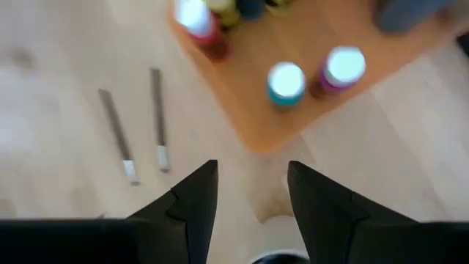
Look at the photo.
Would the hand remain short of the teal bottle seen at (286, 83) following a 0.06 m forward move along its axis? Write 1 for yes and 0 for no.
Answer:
1
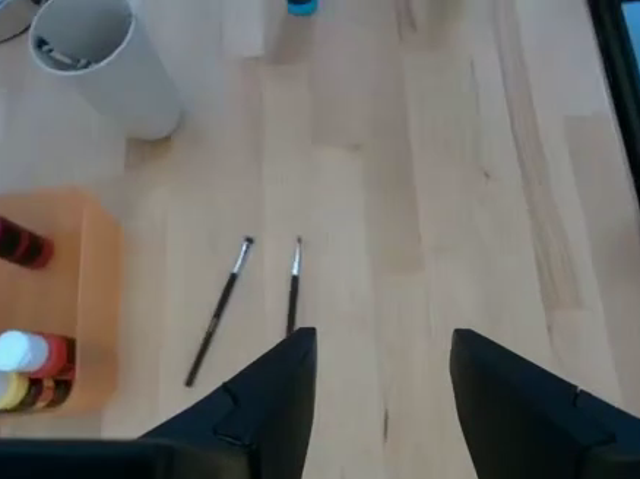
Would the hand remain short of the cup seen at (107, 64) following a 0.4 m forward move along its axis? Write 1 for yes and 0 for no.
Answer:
0
